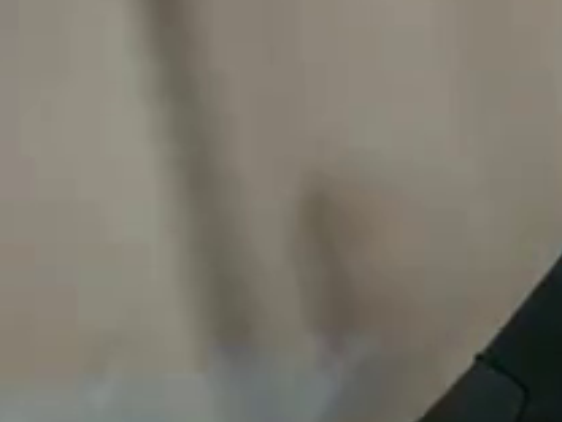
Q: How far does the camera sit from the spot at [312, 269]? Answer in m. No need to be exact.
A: About 0.14 m
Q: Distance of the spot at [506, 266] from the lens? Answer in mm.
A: About 130 mm
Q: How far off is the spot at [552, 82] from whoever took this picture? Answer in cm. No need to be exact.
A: About 13 cm
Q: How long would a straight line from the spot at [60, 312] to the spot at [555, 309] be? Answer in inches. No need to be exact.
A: About 3 in
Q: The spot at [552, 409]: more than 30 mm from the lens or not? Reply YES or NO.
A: YES
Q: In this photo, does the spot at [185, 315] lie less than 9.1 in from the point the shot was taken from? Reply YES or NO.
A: YES
